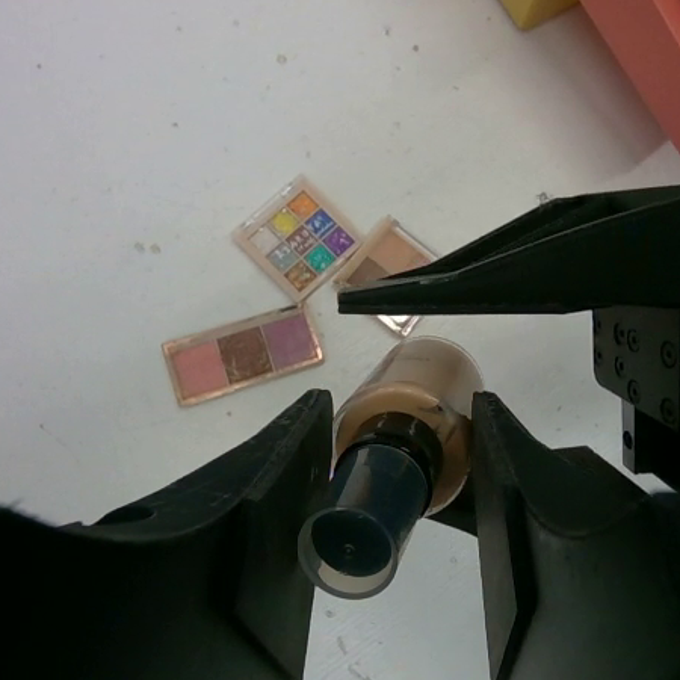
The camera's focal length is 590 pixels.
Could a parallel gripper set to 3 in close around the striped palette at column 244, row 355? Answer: Yes
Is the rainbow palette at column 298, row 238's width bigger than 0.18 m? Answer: No
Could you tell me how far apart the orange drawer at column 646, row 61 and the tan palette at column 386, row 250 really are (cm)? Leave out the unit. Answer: 22.7
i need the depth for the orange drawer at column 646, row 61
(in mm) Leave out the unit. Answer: 411
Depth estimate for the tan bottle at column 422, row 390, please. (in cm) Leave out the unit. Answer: 14.2
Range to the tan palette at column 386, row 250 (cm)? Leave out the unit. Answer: 44.4
